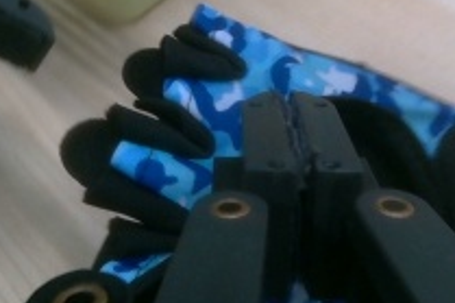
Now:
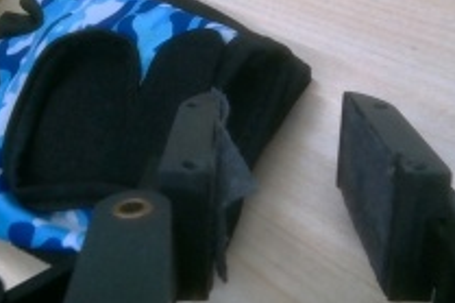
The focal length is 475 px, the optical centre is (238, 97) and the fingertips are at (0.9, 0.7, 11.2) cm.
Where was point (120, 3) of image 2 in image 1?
[349, 74]
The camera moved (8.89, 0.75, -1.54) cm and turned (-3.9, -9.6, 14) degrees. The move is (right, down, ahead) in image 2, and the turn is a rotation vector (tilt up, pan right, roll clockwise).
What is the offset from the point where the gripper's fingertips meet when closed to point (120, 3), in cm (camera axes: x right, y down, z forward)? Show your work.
Same point in image 1: (349, 74)
Lens distortion: small
Corrected for the turn = (349, 74) rotated by (3.9, 9.6, -14) degrees = (424, 2)
Parallax in x = 424 − 120 = 304 px
Pixels from centre = 424 − 238 = 186 px
Depth = (focal length × move right − pixels from centre × move ahead) / parallax = (475 × 8.89 − 186 × (-1.54)) / 304 = (4222.75 − (-286.44)) / 304 = 4509.19 / 304 = 14.8 cm
Right of the camera = (x − centre x) × depth / focal length = (120 − 238) × 14.8 / 475 = -3.7 cm
Down from the camera = (y − centre y) × depth / focal length = (3 − 97) × 14.8 / 475 = -2.9 cm
Offset = (right, down, depth) − fingertips = (-3.7, -2.9, 14.8) − (0.9, 0.7, 11.2) = (-4.6, -3.6, 3.6) cm
Between the fingers? no
